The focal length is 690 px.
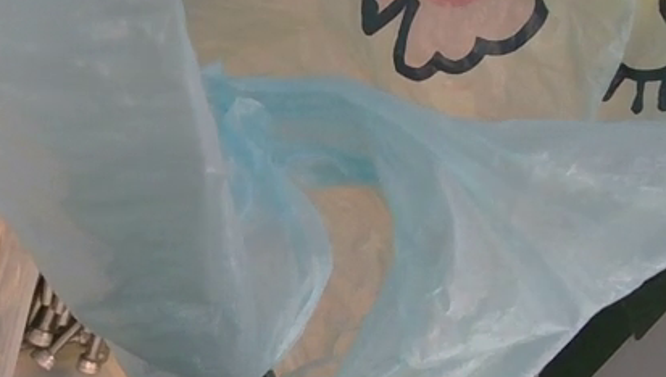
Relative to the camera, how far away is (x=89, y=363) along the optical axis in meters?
0.229

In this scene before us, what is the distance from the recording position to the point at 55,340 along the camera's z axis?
222 mm

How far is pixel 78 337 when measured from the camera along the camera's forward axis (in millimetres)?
228

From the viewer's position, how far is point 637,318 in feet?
1.405

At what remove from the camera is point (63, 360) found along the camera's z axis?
0.226 meters
